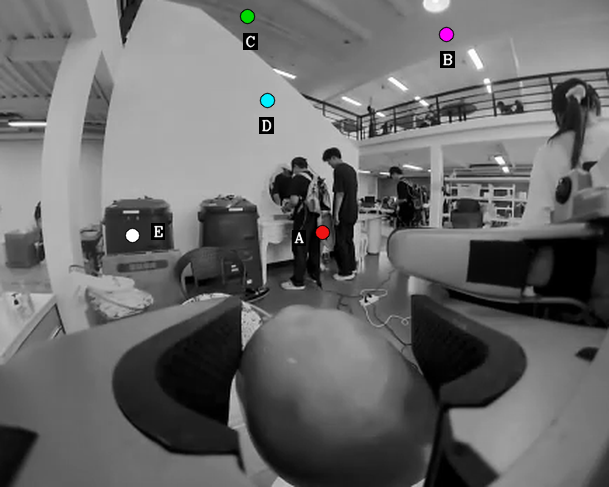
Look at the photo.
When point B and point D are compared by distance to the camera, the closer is point D.
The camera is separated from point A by 2.58 m.
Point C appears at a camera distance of 3.63 m.
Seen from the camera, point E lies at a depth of 1.47 m.
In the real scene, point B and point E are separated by 7.43 m, point to point.
